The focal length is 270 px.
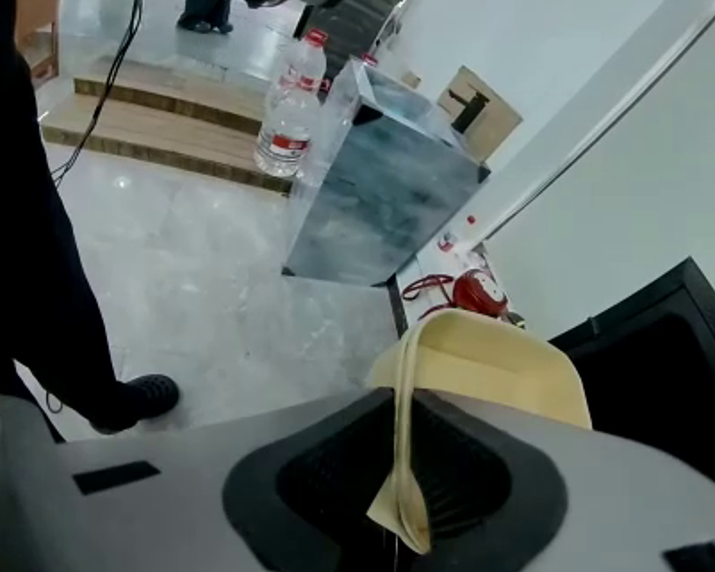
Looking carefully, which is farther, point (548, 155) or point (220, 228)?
point (220, 228)

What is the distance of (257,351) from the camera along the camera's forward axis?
1.037 m

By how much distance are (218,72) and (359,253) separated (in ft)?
5.273

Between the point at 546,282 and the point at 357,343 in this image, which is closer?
the point at 546,282

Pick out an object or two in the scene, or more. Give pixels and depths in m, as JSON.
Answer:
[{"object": "tub", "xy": [491, 366], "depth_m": 0.167}]

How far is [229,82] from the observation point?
1474 mm

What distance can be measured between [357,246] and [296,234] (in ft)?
0.841

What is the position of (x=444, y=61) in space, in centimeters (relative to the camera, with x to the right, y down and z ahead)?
(45.9, -128.5, 118.2)

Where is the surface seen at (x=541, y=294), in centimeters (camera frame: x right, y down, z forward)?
(70.7, 4.7, 89.9)

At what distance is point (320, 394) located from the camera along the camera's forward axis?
1.042 metres

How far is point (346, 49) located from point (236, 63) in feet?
2.659

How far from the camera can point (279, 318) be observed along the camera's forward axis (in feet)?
3.755

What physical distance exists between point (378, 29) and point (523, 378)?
2.207 meters

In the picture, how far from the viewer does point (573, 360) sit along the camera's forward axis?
21.9 cm

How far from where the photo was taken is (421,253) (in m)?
1.217

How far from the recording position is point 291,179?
145.2 centimetres

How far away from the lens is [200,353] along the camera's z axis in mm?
943

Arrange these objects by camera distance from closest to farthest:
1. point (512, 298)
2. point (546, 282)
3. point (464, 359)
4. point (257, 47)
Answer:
point (464, 359), point (546, 282), point (512, 298), point (257, 47)
